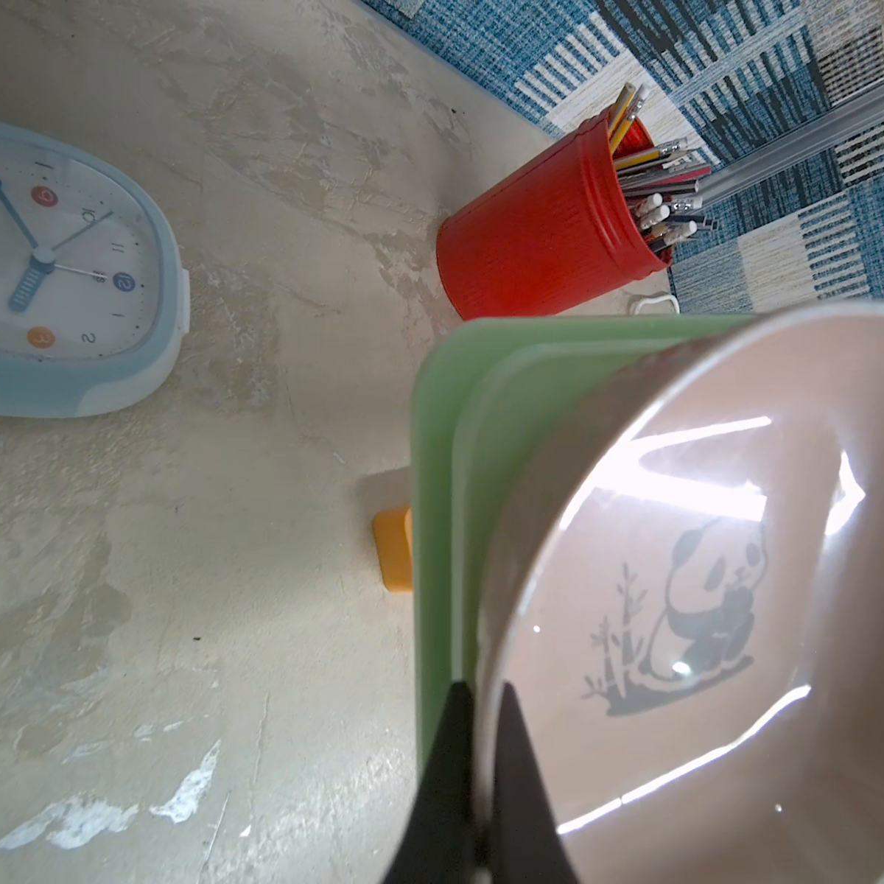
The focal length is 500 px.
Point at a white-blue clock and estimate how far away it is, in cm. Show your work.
Position in the image: (9, 269)
Opposite edges: (1, 415), (23, 130)
Span in pixels = √((23 - 1)² + (415 - 130)²) = 286 px
True span ≈ 10.0 cm
Distance from the camera = focal length × true span / span in pixels = 500 × 10.0 / 286 = 17.5 cm
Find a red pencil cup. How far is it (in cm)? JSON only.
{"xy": [552, 236], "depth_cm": 33.9}
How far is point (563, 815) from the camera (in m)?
0.13
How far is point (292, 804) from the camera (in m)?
0.24
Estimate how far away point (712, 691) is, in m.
0.14
